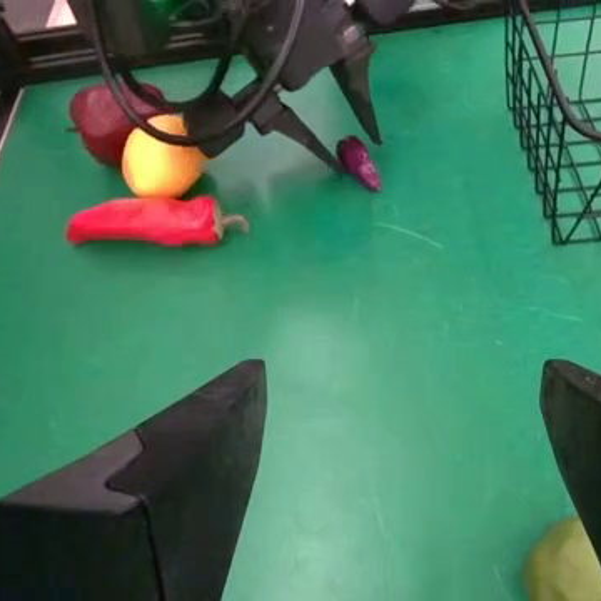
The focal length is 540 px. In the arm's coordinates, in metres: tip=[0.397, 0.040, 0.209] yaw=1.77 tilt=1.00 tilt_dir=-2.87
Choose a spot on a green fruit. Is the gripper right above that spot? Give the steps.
Green fruit: at (563, 570)
Going straight down, the gripper lands at: (432, 576)
Gap right in the picture ≈ 0.058 m
Gap up in the picture ≈ -0.004 m
Picture right, in the arm's axes = (cos(yaw), sin(yaw)) = (cos(1.77), sin(1.77)) = (-0.198, 0.980)
Picture up, in the arm's axes = (-sin(yaw), cos(yaw)) = (-0.980, -0.198)
Move = gap right · picture right + gap up · picture up = 0.058 · (-0.198, 0.980) + (-0.004) · (-0.980, -0.198) = (-0.008, 0.058) m
New position = tip + move = (0.397, 0.040) + (-0.008, 0.058) = (0.389, 0.098) m
Length of the move = √((-0.008)² + 0.058²) = 0.059 m
Lined up (within 0.02 m)? 0.059 ≥ 0.02, so no
